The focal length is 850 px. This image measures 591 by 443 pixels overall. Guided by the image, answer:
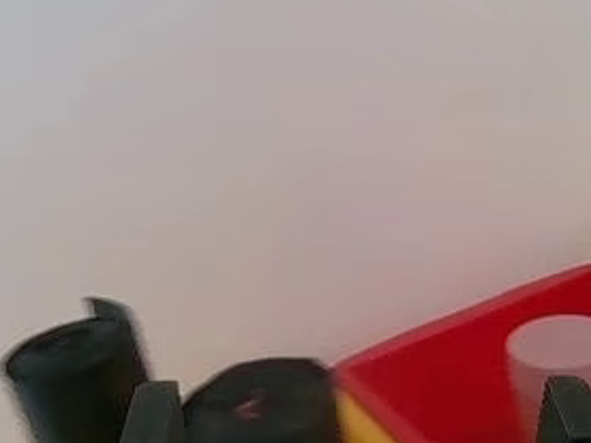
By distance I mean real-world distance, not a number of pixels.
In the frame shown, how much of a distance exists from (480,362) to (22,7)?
0.958ft

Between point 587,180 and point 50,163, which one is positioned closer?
point 50,163

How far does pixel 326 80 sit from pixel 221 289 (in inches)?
5.17

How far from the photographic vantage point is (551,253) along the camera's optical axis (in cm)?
57.7

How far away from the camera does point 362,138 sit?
0.499 meters

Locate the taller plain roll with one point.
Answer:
(69, 384)

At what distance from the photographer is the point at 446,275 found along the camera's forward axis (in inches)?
21.33

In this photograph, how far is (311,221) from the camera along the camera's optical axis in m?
0.497

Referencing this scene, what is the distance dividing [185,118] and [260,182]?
55 mm

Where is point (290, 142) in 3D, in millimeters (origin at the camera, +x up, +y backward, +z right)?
(43, -482, -2)

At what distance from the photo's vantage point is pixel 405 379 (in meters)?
0.443

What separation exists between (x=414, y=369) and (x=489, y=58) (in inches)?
8.00

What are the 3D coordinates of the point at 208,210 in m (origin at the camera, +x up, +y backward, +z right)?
(0.005, -0.470, -0.046)

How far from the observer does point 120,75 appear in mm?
437

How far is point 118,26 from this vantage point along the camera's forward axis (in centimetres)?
43.1

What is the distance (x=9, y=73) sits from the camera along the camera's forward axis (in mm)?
416

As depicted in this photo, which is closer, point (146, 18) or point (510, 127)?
point (146, 18)
